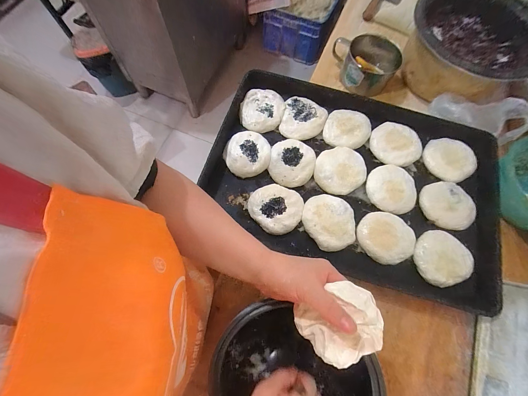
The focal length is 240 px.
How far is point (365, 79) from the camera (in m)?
0.66
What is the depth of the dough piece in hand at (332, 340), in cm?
29.6
